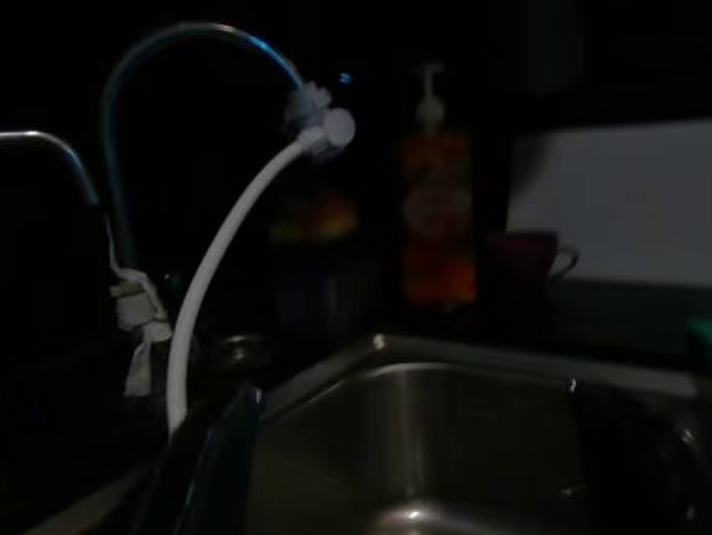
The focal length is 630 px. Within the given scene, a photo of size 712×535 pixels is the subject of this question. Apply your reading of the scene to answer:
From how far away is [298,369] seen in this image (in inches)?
23.10

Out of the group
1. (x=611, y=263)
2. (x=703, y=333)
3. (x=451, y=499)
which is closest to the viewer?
(x=703, y=333)

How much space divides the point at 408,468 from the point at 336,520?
0.300ft

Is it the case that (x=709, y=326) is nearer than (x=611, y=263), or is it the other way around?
(x=709, y=326)

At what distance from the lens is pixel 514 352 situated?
61.4 cm

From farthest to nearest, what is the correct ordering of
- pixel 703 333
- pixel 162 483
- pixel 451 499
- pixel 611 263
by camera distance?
pixel 611 263
pixel 451 499
pixel 703 333
pixel 162 483

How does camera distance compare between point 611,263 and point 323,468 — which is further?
point 611,263

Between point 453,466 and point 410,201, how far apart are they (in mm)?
291

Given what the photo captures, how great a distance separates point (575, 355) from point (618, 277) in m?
0.222

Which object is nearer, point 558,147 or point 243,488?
point 243,488

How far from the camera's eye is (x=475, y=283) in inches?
28.97

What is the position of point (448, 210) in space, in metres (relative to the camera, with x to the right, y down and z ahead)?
(0.104, -0.063, 0.703)

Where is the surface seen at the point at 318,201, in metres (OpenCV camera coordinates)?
(-0.038, -0.068, 0.657)

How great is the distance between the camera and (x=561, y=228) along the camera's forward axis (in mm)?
799

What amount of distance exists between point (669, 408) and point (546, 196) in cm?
35.3

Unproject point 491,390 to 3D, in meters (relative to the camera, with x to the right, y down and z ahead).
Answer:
(0.132, 0.120, 0.601)

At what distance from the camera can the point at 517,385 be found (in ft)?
1.928

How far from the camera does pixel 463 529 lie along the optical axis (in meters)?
0.612

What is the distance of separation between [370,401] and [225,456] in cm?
53.8

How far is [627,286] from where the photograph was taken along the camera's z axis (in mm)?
740

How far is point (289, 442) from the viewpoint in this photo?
1.769 ft

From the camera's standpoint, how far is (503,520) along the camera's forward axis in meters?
0.604

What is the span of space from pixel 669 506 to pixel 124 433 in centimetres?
45.4
